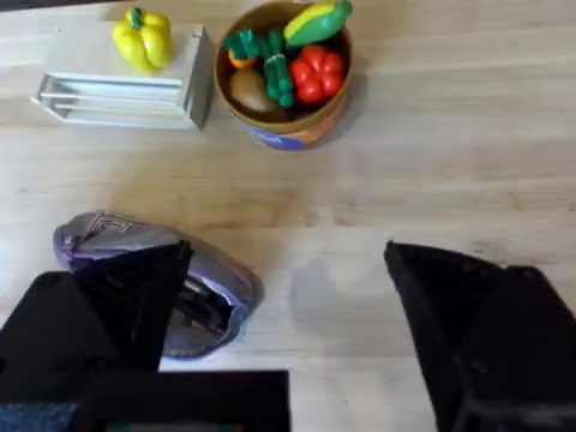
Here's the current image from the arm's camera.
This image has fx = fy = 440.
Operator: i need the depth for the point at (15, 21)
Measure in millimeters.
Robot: 598 mm.
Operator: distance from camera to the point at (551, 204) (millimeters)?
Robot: Maybe 461 mm.
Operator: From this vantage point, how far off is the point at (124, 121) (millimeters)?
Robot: The point at (124, 121) sits about 539 mm away.
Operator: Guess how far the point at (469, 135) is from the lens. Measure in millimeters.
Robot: Maybe 488 mm.
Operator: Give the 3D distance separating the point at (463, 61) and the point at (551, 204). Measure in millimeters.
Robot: I'd say 187 mm.
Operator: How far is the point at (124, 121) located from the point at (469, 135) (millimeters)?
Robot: Just about 408 mm.
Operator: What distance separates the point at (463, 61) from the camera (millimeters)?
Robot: Looks like 506 mm.
